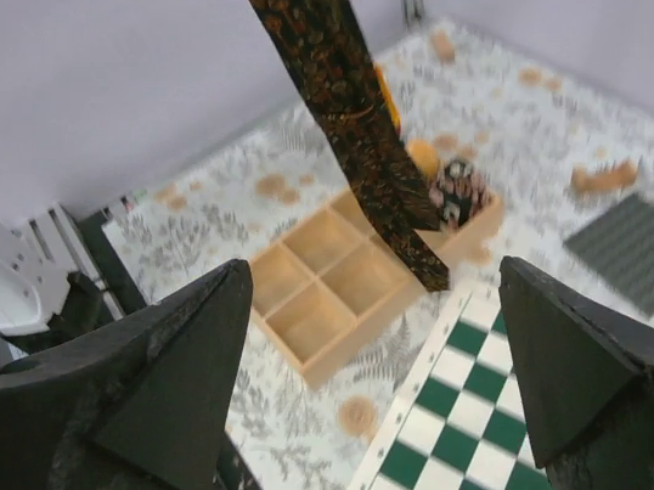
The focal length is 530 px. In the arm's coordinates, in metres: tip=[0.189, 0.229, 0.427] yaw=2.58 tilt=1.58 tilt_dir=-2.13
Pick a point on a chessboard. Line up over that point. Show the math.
Chessboard: at (449, 444)
Where the gripper would land: below the picture
Error right in the picture ≈ 0.010 m
Error up in the picture ≈ 0.072 m
Picture right, in the arm's axes = (cos(yaw), sin(yaw)) = (cos(2.58), sin(2.58)) = (-0.846, 0.533)
Picture up, in the arm's axes = (-sin(yaw), cos(yaw)) = (-0.533, -0.846)
Move = error right × picture right + error up × picture up = 0.010 × (-0.846, 0.533) + 0.072 × (-0.533, -0.846) = (-0.047, -0.056) m
Goal = tip + move = (0.189, 0.229) + (-0.047, -0.056) = (0.142, 0.173) m
Distance to move = √((-0.047)² + (-0.056)²) = 0.073 m
Lined up already (within 0.02 m)? 0.073 ≥ 0.02, so no
